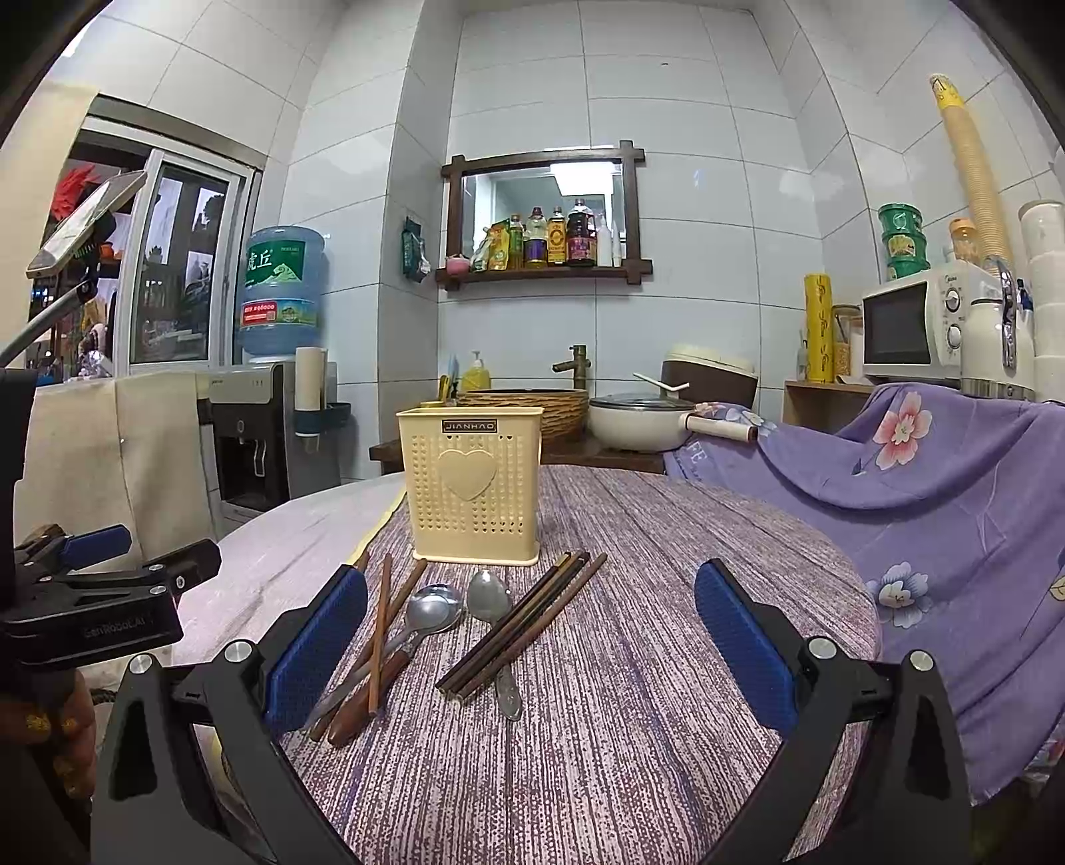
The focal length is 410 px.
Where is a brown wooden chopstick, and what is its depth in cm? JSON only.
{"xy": [578, 583], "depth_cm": 35.7}
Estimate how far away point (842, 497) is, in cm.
60.5
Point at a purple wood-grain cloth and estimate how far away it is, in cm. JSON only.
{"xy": [634, 752], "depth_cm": 16.5}
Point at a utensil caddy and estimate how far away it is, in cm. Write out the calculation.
Location: (471, 464)
Endpoints: (407, 486), (537, 486)
Span in the image = 537 − 407 = 130 px
Actual span ≈ 13.1 cm
Depth = focal length × actual span ÷ span in the image = 410 × 13.1 ÷ 130 = 41.3 cm
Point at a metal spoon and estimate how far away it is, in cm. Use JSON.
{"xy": [486, 596], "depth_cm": 30.9}
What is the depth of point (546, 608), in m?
0.32
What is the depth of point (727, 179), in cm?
115.3
